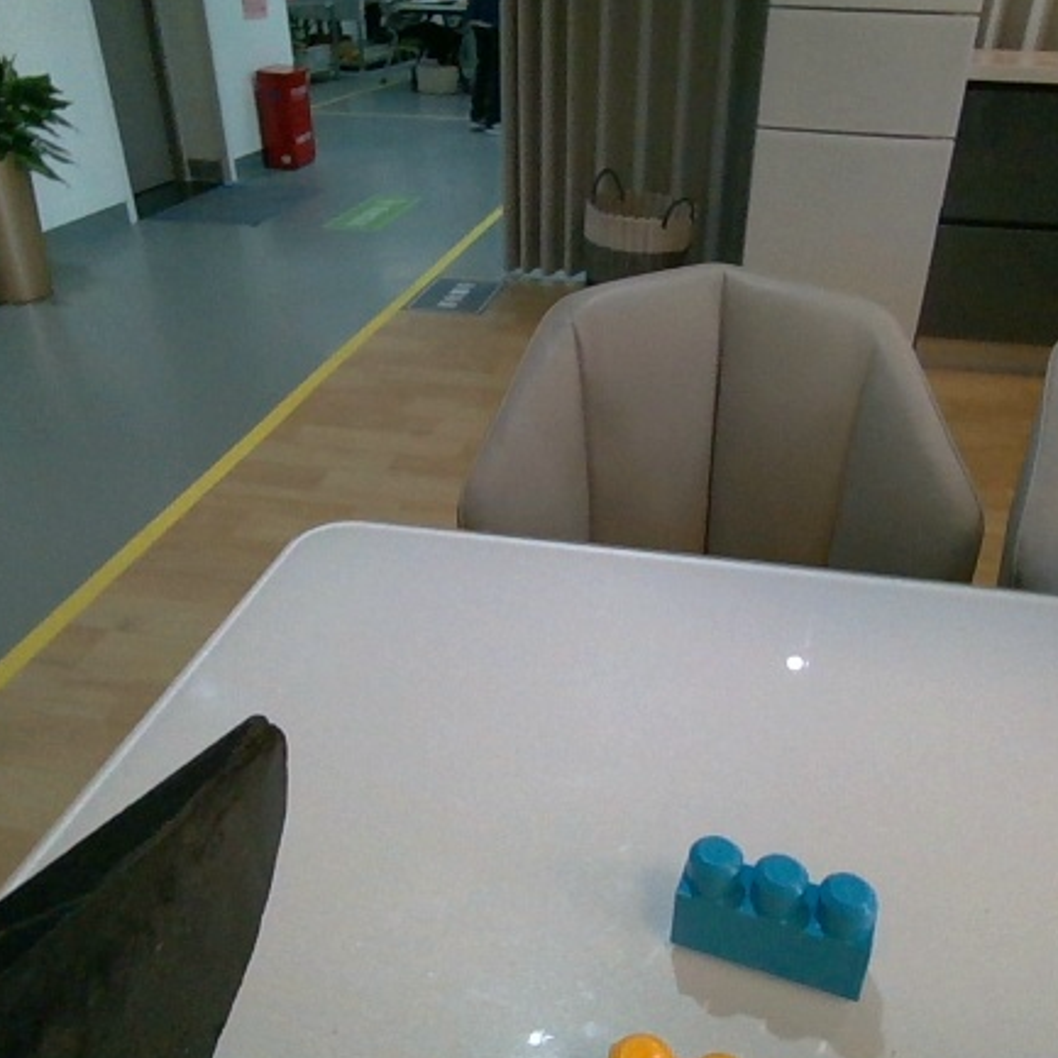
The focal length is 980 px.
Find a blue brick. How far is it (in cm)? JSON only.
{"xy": [758, 917], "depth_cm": 45.4}
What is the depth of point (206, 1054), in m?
0.086
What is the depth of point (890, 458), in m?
0.832
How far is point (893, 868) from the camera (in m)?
0.532
